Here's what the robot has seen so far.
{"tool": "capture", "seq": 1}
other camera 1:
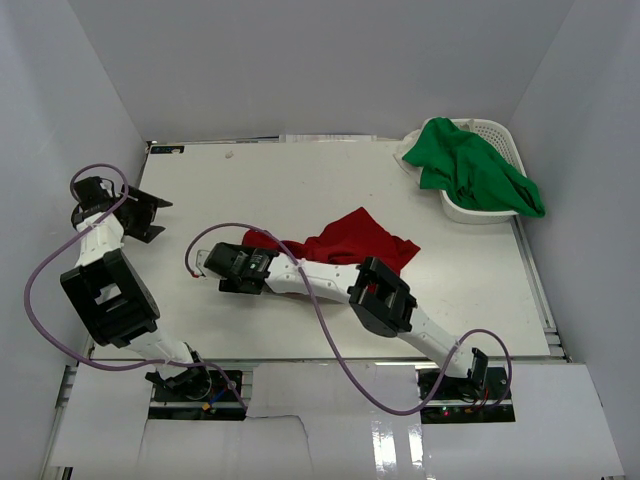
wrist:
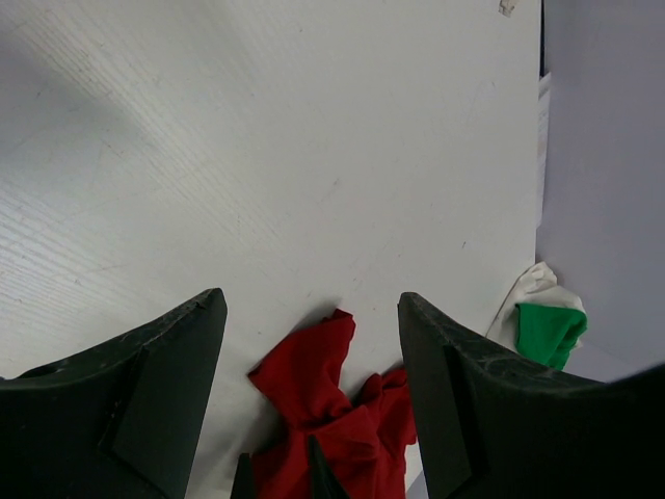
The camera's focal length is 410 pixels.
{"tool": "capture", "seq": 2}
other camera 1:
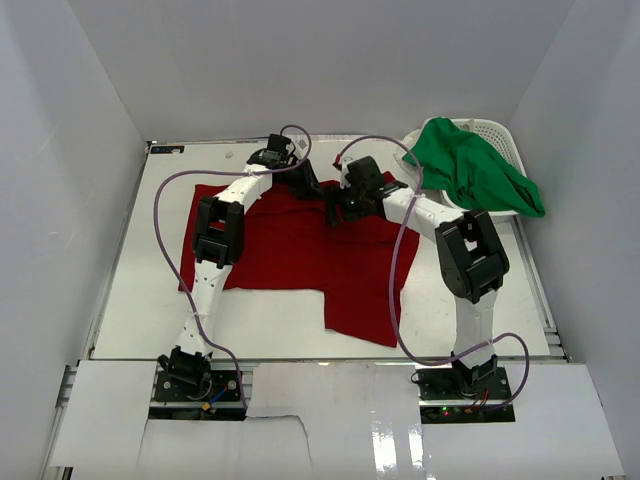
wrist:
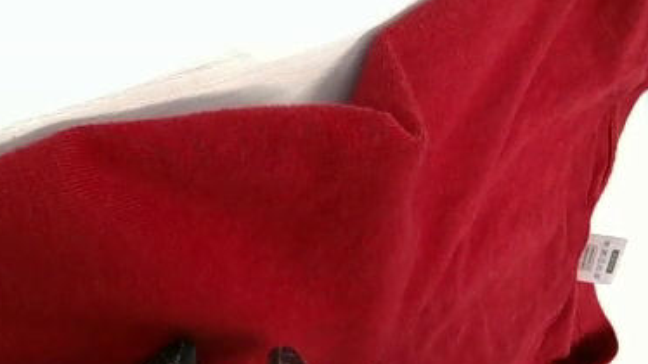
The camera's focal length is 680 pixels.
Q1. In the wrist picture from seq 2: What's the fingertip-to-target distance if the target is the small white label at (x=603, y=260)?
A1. approximately 0.295 metres

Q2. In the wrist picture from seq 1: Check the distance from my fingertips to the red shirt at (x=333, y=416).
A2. approximately 0.269 metres

